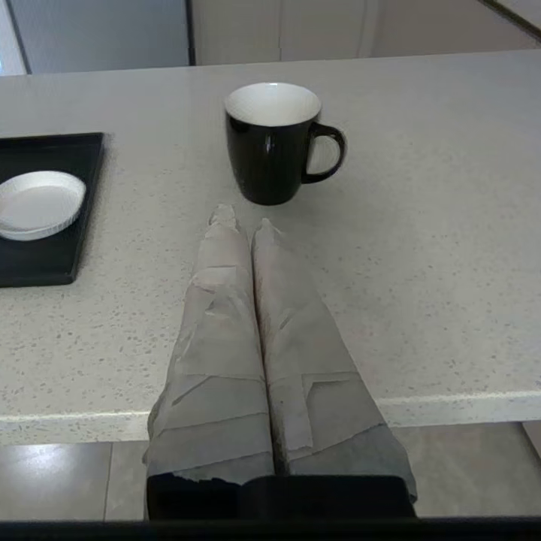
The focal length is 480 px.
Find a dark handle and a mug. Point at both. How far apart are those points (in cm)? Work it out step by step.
Dark handle: pixel (316, 132), depth ≈ 44.2 cm
Mug: pixel (267, 166), depth ≈ 44.8 cm
Difference in the image plane ≈ 5.4 cm
Depth difference = 44.8 - 44.2 = 0.6 cm
Straight-line distance = sqrt(difference in the image plane^2 + depth difference^2) = sqrt(5.4^2 + 0.6^2) = 5.4 cm
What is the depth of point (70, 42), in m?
1.748
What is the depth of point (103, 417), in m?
0.331
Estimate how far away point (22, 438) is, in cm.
34.0
